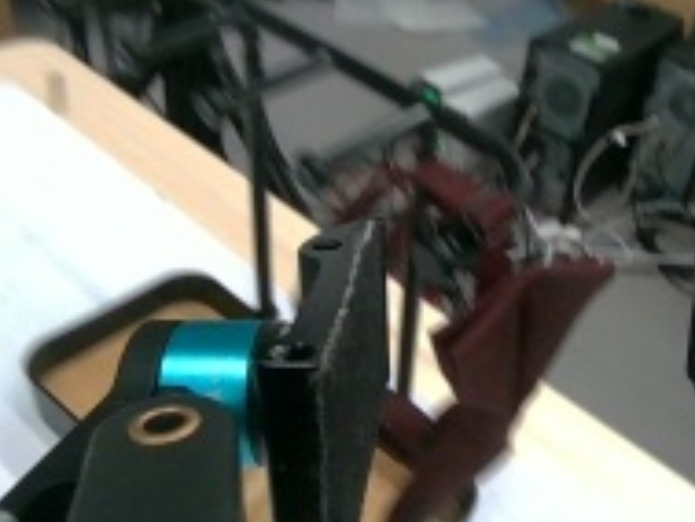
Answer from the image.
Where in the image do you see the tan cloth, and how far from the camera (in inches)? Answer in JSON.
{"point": null, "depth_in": null}
